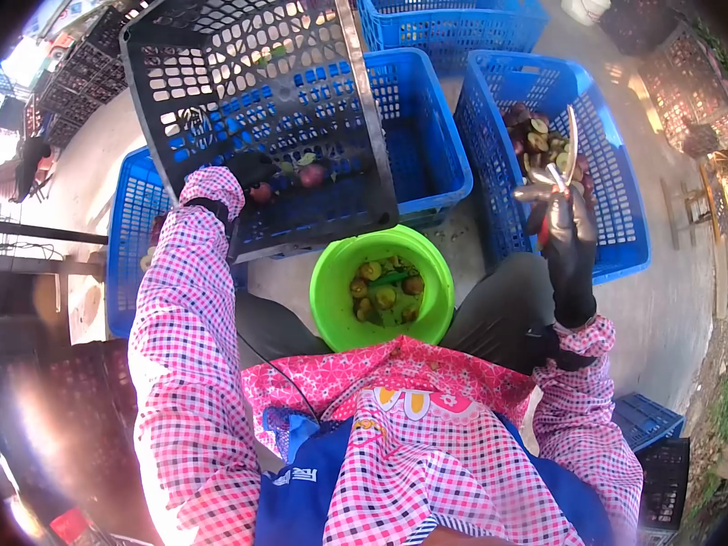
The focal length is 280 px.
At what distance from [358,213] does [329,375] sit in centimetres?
27.3

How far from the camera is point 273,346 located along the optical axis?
18.23 inches

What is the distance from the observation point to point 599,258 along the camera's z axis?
0.572 meters

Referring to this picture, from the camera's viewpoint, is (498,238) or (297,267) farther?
(297,267)

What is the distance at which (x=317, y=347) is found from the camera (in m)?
0.524

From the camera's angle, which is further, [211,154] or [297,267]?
[297,267]

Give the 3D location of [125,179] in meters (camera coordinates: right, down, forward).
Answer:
(-0.743, -0.296, 0.594)

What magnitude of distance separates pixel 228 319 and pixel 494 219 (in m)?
0.584

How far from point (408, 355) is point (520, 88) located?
0.747m

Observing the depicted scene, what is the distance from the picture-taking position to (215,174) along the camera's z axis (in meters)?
0.343

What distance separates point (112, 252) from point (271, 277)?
54.0 centimetres

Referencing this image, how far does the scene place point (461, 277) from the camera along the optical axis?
0.740 metres

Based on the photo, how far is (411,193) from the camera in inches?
30.03

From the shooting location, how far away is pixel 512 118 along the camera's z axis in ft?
2.080

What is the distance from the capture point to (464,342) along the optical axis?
1.321ft

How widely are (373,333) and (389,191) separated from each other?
1.444ft

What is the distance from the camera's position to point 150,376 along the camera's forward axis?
0.577 ft

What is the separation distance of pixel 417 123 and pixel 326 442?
2.472 feet

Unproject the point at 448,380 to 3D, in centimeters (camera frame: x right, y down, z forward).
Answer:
(13.2, 16.7, 39.8)

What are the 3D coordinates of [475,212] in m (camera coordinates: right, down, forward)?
(0.306, -0.168, 0.716)
